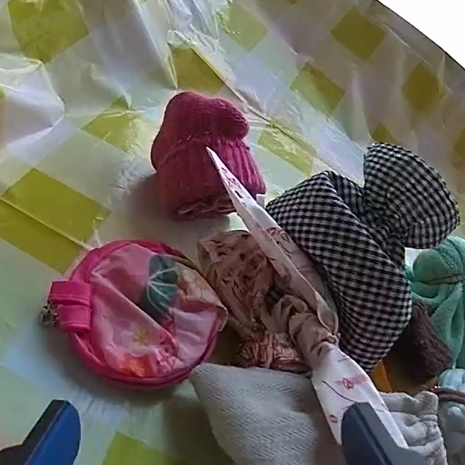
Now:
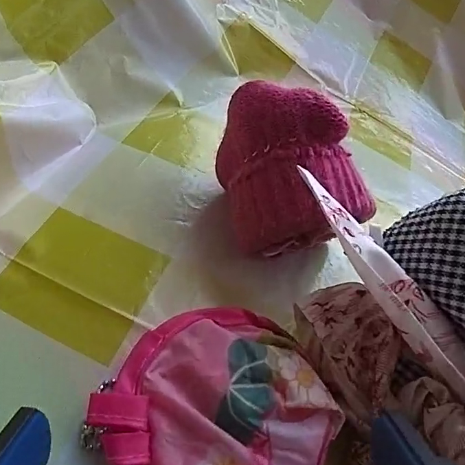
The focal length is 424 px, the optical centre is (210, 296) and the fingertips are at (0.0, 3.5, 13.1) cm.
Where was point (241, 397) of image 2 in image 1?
[156, 289]
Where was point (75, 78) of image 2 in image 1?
[54, 76]
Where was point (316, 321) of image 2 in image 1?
[211, 251]
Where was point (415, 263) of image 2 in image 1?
[286, 219]
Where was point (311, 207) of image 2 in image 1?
[215, 177]
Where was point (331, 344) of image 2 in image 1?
[222, 270]
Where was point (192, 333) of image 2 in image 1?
[125, 250]
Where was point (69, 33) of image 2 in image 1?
[54, 40]
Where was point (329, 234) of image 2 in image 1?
[227, 200]
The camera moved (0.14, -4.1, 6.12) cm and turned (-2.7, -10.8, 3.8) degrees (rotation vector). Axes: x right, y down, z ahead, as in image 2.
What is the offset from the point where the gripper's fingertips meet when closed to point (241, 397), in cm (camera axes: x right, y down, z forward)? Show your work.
In image 1: (156, 289)
Lens distortion: small
With the camera's turn undone = (156, 289) rotated by (2.7, 10.8, -3.8) degrees = (235, 270)
Disparity in y = 270 - 397 = -127 px
Pixels from centre = 270 - 296 = -26 px
Depth = (focal length · move down - pixels from centre · move ahead) / disparity = (424 · (-4.1) - (-26) · 6.12) / (-127) = (-1738.4 - (-159.12)) / (-127) = -1579.28 / (-127) = 12.4 cm
Right of the camera = (x - centre x) · depth / focal length = (241 - 210) · 12.4 / 424 = 0.9 cm
Down from the camera = (y - centre y) · depth / focal length = (397 - 296) · 12.4 / 424 = 3.0 cm
From the fingertips = (right, down, depth) - fingertips = (0.9, 3.0, 12.4) - (0.0, 3.5, 13.1) = (0.9, -0.5, -0.7) cm
Would the fingertips close on that exact spot? yes
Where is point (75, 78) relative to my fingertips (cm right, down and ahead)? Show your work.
In image 1: (54, 76)
Lens distortion: too large to triangulate
Depth by eye ≈ 19.2 cm
Right of the camera ≈ -7.0 cm
Down from the camera ≈ -11.3 cm
From the fingertips = (right, down, depth) - fingertips = (-7.0, -11.3, 19.2) - (0.0, 3.5, 13.1) = (-7.0, -14.8, 6.1) cm
Would the fingertips close on that exact spot? no
